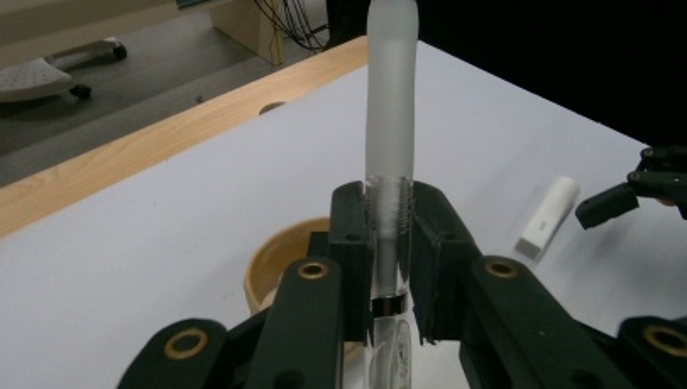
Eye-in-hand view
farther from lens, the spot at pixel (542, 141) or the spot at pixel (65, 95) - the spot at pixel (65, 95)
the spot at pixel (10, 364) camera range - 24.3 cm
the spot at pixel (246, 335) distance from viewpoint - 6.7 cm
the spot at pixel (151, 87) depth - 158.5 cm
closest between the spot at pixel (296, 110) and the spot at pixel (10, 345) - the spot at pixel (10, 345)
